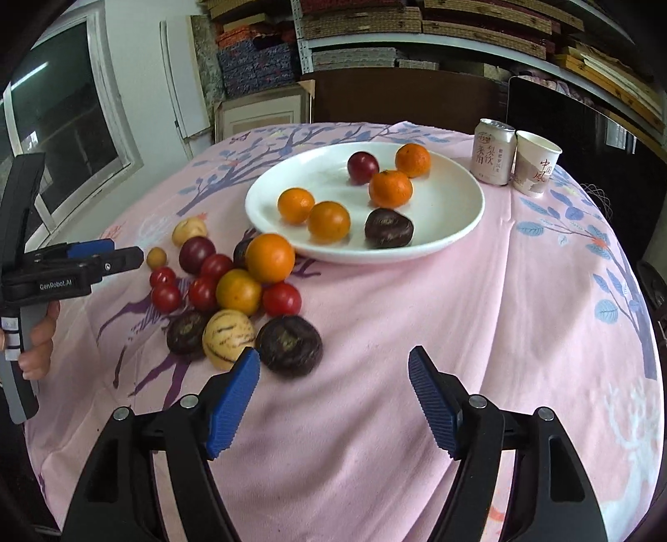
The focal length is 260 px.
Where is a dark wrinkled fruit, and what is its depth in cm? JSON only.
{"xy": [288, 343], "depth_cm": 15.3}
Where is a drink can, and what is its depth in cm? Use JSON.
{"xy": [494, 147], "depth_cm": 25.8}
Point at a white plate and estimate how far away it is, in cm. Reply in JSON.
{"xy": [445, 207], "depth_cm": 25.2}
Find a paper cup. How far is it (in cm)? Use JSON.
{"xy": [538, 155], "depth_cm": 22.1}
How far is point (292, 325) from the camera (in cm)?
16.0
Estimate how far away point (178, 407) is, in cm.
6.6
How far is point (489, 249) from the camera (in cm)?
21.3
